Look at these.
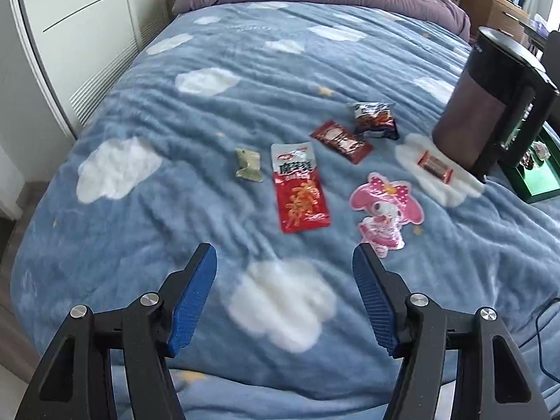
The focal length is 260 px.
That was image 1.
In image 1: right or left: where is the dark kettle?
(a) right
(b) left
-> (a) right
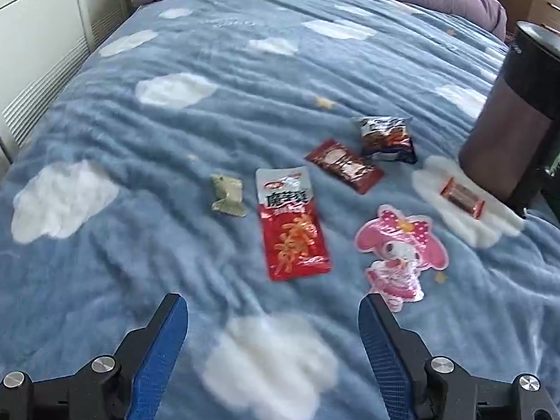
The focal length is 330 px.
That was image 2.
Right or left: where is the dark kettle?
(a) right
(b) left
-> (a) right
